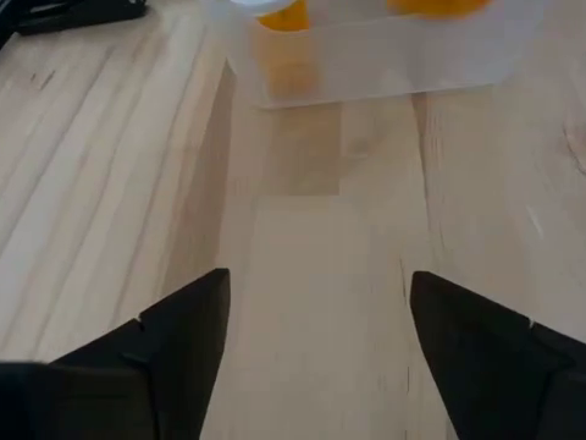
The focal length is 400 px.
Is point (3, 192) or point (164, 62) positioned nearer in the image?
point (3, 192)

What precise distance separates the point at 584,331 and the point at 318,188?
13.9cm

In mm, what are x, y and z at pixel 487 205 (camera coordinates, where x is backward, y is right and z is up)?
(-201, 99, 7)

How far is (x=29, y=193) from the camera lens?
264 mm

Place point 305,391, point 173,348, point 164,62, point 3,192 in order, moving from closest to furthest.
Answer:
point 173,348
point 305,391
point 3,192
point 164,62

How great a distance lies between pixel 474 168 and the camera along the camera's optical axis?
0.215 metres

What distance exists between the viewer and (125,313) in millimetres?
202

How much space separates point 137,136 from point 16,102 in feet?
0.454

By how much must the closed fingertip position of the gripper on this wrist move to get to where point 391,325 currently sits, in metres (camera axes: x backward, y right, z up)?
(-0.068, 0.034, -0.027)

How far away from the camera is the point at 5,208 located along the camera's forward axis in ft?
0.855

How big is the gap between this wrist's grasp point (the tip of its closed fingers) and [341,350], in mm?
76

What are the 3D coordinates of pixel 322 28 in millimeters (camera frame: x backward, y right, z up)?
(-214, 16, 104)

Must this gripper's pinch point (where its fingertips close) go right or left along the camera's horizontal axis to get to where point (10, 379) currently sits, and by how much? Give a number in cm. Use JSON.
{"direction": "left", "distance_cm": 3.5}

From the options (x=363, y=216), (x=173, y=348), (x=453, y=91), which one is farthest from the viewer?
(x=453, y=91)

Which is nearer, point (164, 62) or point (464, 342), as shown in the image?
point (464, 342)

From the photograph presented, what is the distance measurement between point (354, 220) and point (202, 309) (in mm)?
139

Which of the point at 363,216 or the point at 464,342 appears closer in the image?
the point at 464,342

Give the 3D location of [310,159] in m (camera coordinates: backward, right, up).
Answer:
(-0.238, 0.010, 0.036)

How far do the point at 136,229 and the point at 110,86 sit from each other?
151mm

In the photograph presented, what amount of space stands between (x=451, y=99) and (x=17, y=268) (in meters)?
0.281

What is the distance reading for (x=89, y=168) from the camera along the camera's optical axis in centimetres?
26.8

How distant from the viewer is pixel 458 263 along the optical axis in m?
0.188

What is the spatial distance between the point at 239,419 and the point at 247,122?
0.180 meters

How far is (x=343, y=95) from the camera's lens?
255mm

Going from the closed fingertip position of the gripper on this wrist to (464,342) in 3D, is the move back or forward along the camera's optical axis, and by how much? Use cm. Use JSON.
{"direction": "back", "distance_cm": 2.9}

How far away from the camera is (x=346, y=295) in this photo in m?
0.189

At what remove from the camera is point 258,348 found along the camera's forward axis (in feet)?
0.595
